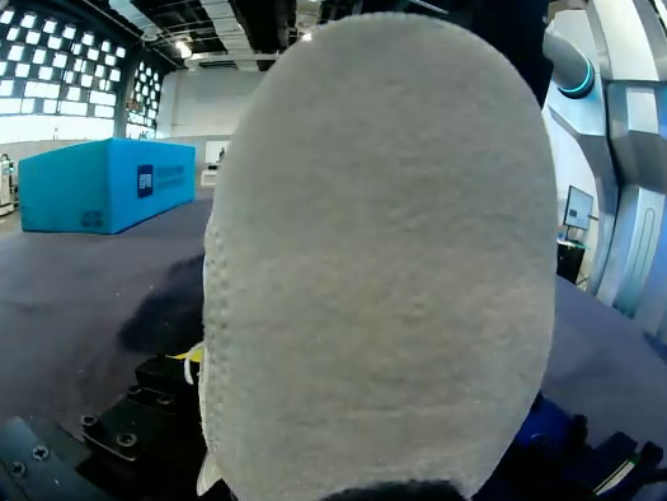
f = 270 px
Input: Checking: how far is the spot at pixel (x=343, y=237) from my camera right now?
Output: 3.8 cm.
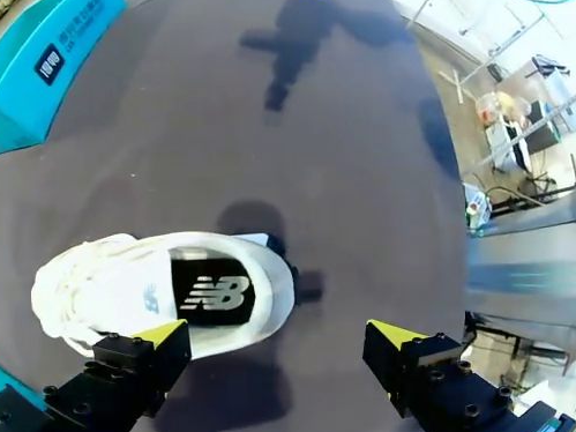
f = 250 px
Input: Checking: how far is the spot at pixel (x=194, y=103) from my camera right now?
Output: 26.4 cm.
